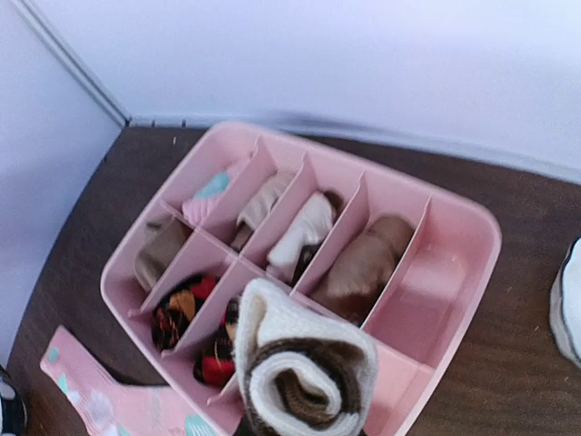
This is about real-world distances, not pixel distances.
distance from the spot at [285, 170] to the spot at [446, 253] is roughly 18.4 centimetres
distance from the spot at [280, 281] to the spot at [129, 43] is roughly 42.7 centimetres
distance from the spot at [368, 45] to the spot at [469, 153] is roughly 16.8 centimetres
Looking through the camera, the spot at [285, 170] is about 32.4 centimetres away.
